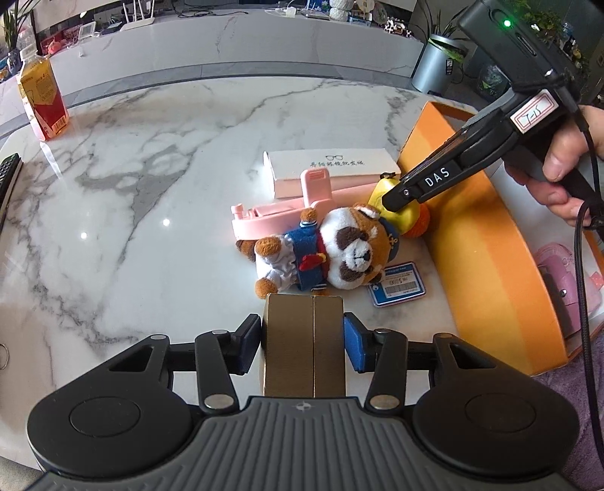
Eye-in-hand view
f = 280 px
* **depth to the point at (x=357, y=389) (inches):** 8
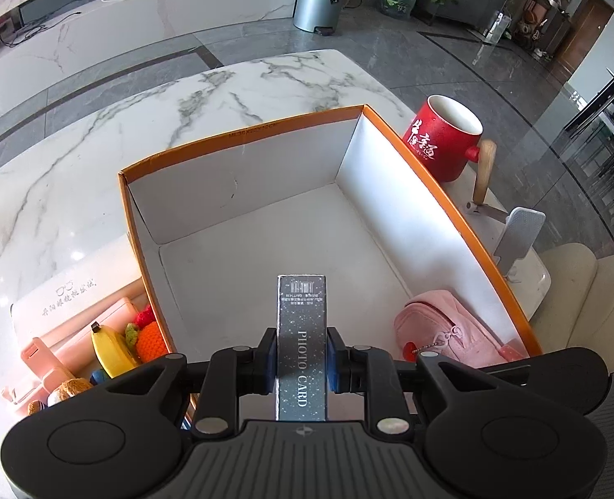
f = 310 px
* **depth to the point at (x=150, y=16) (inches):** 40
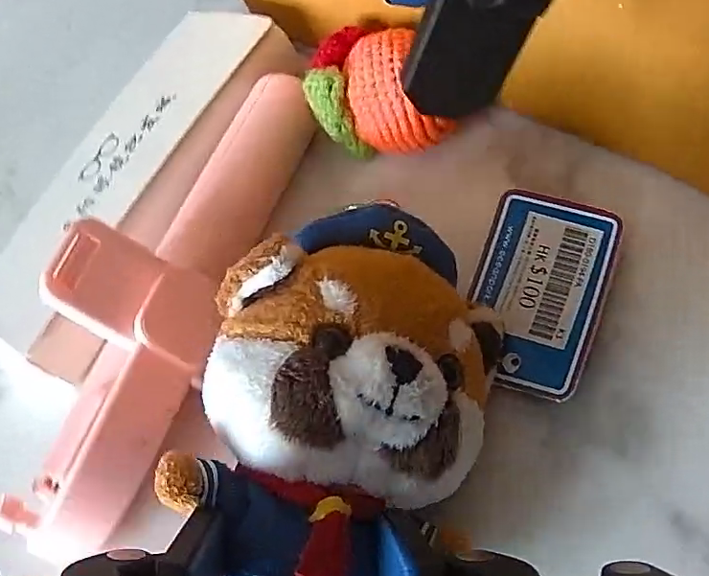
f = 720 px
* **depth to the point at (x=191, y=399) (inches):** 9
